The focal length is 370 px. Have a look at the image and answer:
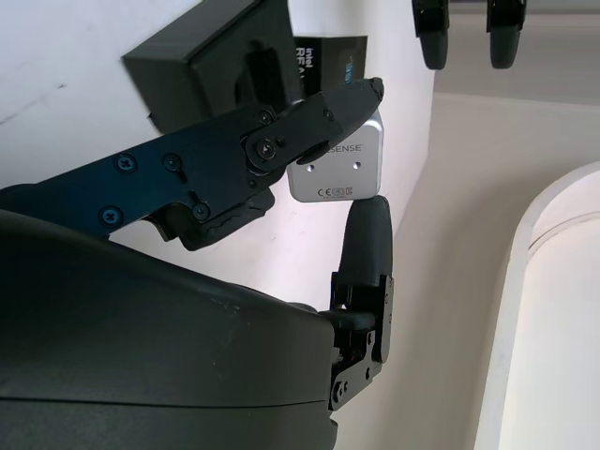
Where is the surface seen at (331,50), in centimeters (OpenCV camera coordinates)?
(1.7, -12.6, 26.3)

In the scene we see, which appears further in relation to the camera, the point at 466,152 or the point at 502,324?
the point at 466,152

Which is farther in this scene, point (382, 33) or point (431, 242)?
point (431, 242)

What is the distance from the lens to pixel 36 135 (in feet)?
0.462

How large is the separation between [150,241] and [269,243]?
5.44 inches

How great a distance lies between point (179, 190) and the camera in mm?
80

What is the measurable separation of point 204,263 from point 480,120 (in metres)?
1.267

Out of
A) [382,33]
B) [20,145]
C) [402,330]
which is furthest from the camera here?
[402,330]

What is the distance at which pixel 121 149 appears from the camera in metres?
0.175

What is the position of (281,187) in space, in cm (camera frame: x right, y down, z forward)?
(-2.3, -3.5, 33.0)

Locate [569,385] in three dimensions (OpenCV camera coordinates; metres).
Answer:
(0.584, 0.357, 0.814)

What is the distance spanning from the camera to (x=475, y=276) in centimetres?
102.5

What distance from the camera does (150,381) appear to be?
56mm

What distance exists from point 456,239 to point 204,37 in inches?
41.60

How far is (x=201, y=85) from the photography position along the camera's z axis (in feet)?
0.510

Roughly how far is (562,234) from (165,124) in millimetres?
1141

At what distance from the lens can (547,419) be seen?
783 millimetres

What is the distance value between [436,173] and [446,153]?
96mm

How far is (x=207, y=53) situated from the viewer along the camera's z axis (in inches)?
6.11

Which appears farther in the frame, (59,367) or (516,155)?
(516,155)

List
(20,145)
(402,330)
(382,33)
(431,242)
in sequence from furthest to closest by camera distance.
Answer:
(431,242) > (402,330) > (382,33) > (20,145)

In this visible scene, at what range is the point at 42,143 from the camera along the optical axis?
14.4 cm

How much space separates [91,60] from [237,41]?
0.063 m
